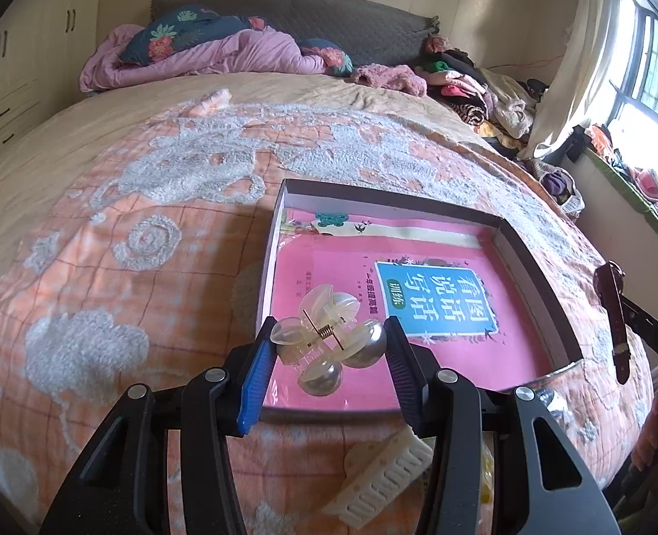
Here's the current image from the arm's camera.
From this vantage point, how far off is the surface at (414, 357), in cm? Round it. Reply in plain English.

It's roughly 8cm from the lens.

From this vantage point, how far off is the surface at (282, 122), in cm? Round it. Reply in plain English.

It's roughly 51cm from the lens.

From this vantage point, how far off is the surface at (176, 245), in cm? Round it. Reply in plain English.

It's roughly 23cm from the lens.

From this vantage point, how far off is the surface at (368, 45), in cm? Round it. Reply in plain English.

It's roughly 140cm from the lens.

From this vantage point, how far off is the surface at (278, 265), in cm? Round it. Reply in plain English.

It's roughly 24cm from the lens.

From this vantage point, how far off is the surface at (276, 182), in cm? Round it. Reply in plain English.

It's roughly 34cm from the lens.

What's the straight distance from the surface at (414, 357) over to the surface at (276, 182), in cm? Round it. Reply in plain English.

Approximately 30cm.

